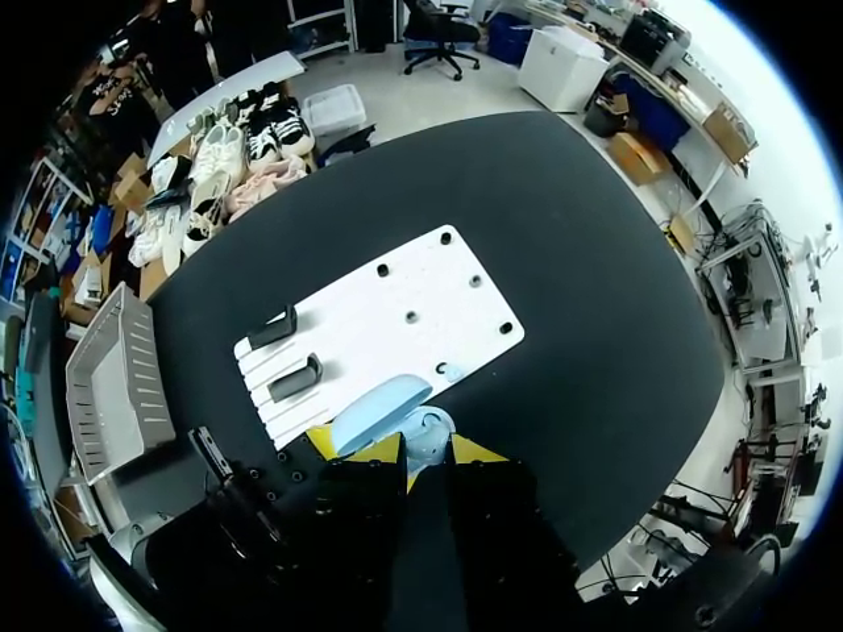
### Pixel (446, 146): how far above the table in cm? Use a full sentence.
Measured up from the table, pixel (446, 146) is at 0.0 cm.

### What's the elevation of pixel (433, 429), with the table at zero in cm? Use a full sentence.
Measured up from the table, pixel (433, 429) is at 15.6 cm.

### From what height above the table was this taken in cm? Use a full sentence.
The lens's height over the table is 28.9 cm.

